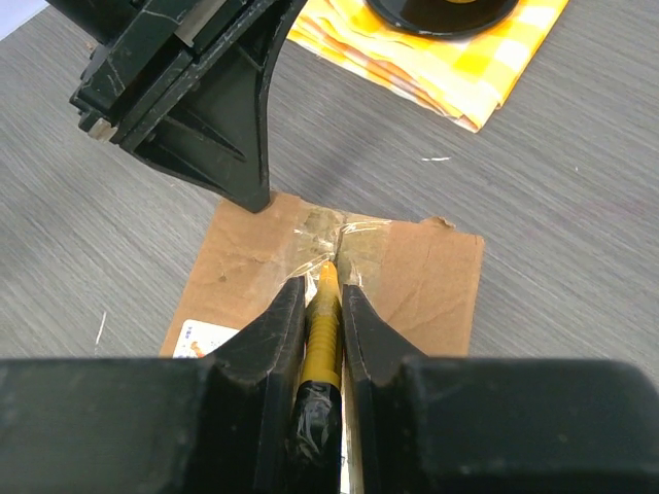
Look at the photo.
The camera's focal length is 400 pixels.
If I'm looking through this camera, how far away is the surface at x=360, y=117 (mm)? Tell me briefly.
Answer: The surface at x=360, y=117 sits 351 mm from the camera.
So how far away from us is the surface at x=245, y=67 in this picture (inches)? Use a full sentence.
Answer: The surface at x=245, y=67 appears at a camera distance of 6.2 in.
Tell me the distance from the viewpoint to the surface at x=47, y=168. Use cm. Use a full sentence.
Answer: The z-distance from the camera to the surface at x=47, y=168 is 35.2 cm.
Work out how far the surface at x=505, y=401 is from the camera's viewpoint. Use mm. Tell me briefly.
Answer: The surface at x=505, y=401 is at a depth of 32 mm.
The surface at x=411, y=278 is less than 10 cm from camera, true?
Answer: No.
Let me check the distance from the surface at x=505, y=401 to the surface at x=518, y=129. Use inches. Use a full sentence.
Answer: In the real scene, the surface at x=505, y=401 and the surface at x=518, y=129 are separated by 14.0 in, point to point.
